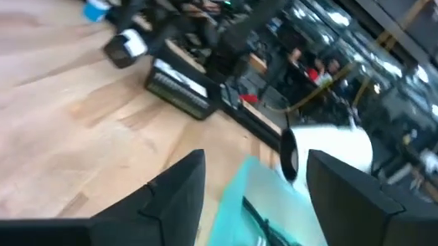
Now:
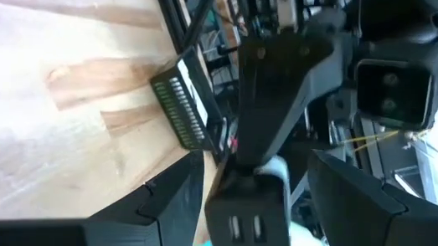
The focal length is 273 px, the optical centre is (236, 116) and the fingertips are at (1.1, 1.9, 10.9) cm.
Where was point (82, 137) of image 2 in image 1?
[114, 138]
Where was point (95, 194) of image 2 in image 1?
[140, 167]
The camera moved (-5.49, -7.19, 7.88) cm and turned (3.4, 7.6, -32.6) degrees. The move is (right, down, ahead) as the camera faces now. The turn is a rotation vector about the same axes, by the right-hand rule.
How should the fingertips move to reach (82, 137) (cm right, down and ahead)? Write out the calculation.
In image 1: (114, 138)
Lens distortion: small
Without the rotation = (114, 138) rotated by (-3.4, -7.6, 32.6) degrees = (73, 71)
Shift in y = 71 - 137 = -66 px
Pixels from centre = 71 - 116 = -45 px
Depth = (focal length * move down - pixels from centre * move ahead) / shift = (273 * (-7.19) - (-45) * 7.88) / (-66) = (-1962.87 - (-354.6)) / (-66) = -1608.27 / (-66) = 24.4 cm
Right of the camera = (x - centre x) * depth / focal length = (82 - 236) * 24.4 / 273 = -13.8 cm
Down from the camera = (y - centre y) * depth / focal length = (137 - 116) * 24.4 / 273 = 1.9 cm
From the fingertips = (right, down, depth) - fingertips = (-13.8, 1.9, 24.4) - (1.1, 1.9, 10.9) = (-14.9, 0.0, 13.5) cm
Between the fingers? no
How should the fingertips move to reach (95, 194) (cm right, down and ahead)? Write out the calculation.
In image 1: (140, 167)
Lens distortion: small
Without the rotation = (140, 167) rotated by (-3.4, -7.6, 32.6) degrees = (80, 112)
Shift in y = 112 - 194 = -82 px
Pixels from centre = 112 - 116 = -4 px
Depth = (focal length * move down - pixels from centre * move ahead) / shift = (273 * (-7.19) - (-4) * 7.88) / (-82) = (-1962.87 - (-31.52)) / (-82) = -1931.35 / (-82) = 23.6 cm
Right of the camera ~ -12.4 cm
Down from the camera ~ 6.8 cm
From the fingertips = (right, down, depth) - fingertips = (-12.4, 6.8, 23.6) - (1.1, 1.9, 10.9) = (-13.5, 4.9, 12.7) cm
Between the fingers? no
